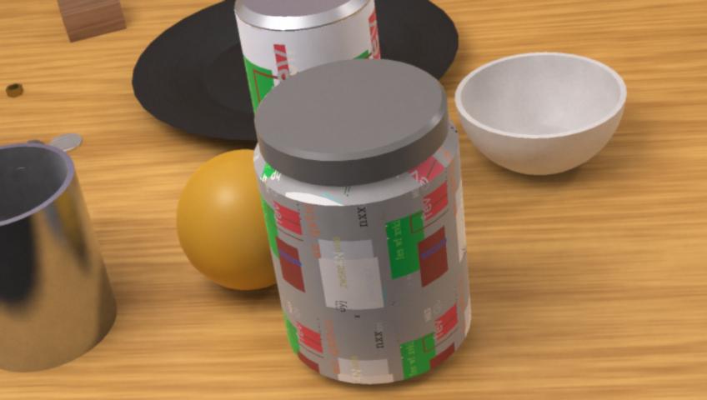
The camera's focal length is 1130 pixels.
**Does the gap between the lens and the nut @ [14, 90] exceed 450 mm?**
yes

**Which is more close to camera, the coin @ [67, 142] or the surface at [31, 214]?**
the surface at [31, 214]

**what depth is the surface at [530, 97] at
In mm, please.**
635 mm

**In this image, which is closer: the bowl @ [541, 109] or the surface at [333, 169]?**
the surface at [333, 169]

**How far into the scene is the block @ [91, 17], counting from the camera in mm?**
794 mm

